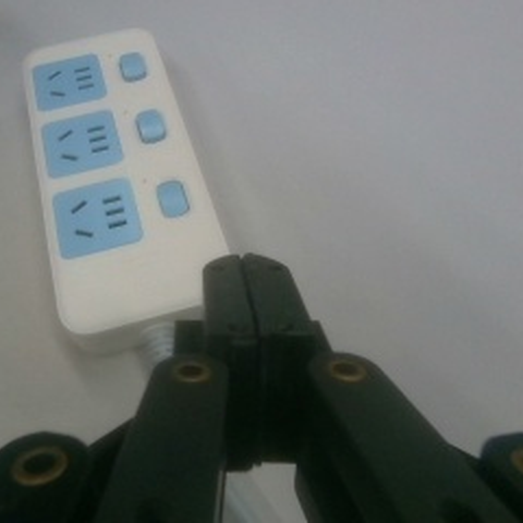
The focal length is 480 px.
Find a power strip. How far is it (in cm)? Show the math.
Location: (134, 234)
Endpoints: (45, 206), (200, 173)
Size in pixels = √((200 − 45)² + (206 − 173)²) = 158 px
Actual size ≈ 6.8 cm
Depth = focal length × actual size / size in pixels = 480 × 6.8 / 158 = 20.7 cm
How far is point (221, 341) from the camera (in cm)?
8.2
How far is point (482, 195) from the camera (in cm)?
23.3
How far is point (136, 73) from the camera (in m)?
0.235
